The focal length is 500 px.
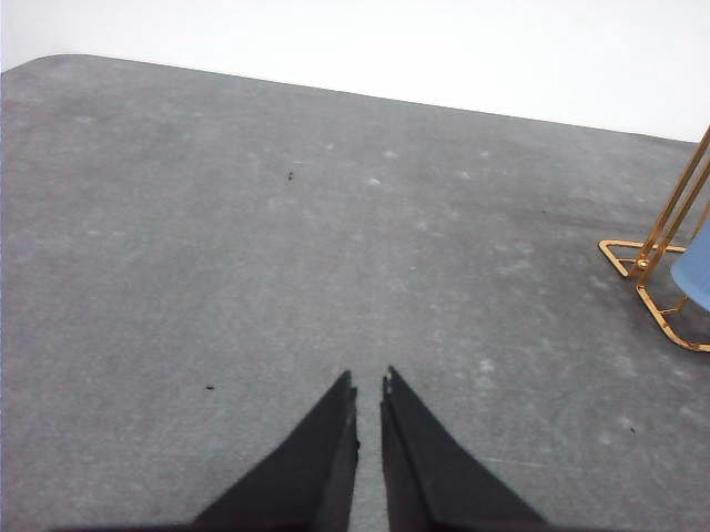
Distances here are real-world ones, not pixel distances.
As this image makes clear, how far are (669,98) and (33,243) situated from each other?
751 mm

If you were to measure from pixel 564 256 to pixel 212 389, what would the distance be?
0.958 ft

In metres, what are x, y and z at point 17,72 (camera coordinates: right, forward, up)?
(-0.409, 0.584, 0.224)

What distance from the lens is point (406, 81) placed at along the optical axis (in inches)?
26.94

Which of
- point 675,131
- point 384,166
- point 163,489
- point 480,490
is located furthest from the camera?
point 675,131

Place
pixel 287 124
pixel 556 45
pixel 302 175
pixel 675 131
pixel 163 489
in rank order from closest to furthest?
1. pixel 163 489
2. pixel 302 175
3. pixel 287 124
4. pixel 556 45
5. pixel 675 131

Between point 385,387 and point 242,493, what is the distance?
4.7cm

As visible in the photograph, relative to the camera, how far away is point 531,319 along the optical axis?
0.34 meters

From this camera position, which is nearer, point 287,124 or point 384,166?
point 384,166

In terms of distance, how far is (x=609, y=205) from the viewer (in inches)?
19.93

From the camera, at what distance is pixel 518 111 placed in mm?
703

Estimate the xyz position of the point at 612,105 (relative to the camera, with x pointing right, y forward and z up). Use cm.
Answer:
(33.4, 69.5, 21.9)

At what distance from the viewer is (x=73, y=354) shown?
256 mm

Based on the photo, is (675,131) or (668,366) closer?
(668,366)

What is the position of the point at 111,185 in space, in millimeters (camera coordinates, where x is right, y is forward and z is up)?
(-203, 399, 63)

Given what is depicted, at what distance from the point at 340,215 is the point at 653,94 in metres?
0.53

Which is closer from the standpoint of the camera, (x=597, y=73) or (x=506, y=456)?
(x=506, y=456)

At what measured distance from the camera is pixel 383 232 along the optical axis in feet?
1.31

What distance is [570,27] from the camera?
0.64 meters

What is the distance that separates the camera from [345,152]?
0.52m

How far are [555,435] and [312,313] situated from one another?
150mm

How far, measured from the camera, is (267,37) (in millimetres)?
656

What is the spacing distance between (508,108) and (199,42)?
1.390ft
